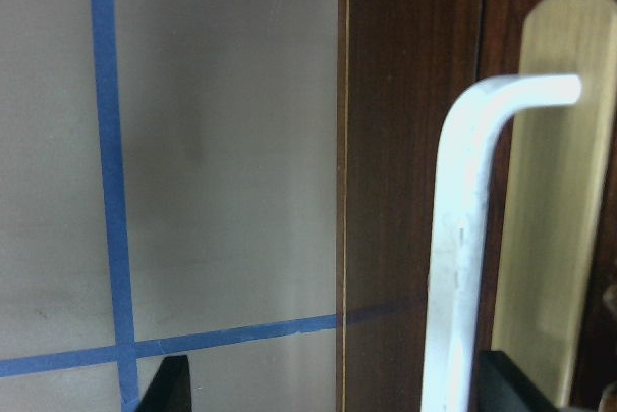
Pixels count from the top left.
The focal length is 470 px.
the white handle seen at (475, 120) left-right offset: 3.1 centimeters right.
